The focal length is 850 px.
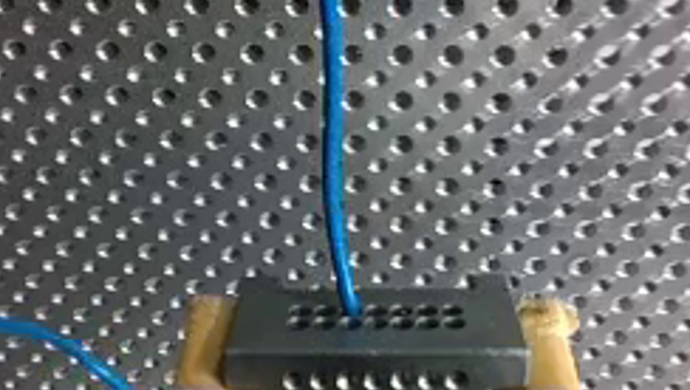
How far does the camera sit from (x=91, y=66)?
0.359 m

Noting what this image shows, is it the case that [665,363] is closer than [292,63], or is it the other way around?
[292,63]

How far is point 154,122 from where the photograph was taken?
0.369 m

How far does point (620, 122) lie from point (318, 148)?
0.410 feet

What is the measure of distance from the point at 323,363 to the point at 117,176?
29.5 cm

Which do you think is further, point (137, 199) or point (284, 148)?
point (137, 199)

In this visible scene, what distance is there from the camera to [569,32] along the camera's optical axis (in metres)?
0.325

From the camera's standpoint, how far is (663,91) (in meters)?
0.333

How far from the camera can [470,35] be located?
33.2cm

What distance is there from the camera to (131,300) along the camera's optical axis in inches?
16.66

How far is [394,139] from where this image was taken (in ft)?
1.181

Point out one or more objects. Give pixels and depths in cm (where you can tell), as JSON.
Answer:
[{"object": "cable", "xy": [329, 83]}, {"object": "connector", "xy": [374, 351], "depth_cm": 10.9}]

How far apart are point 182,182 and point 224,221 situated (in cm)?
2.7

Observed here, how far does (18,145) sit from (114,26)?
0.078 m

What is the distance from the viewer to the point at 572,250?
1.233ft

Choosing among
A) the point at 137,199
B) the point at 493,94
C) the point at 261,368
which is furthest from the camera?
the point at 137,199

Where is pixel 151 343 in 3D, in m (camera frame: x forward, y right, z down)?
(0.437, -0.099, 0.076)

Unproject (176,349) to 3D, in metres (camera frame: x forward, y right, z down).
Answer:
(0.437, -0.086, 0.079)
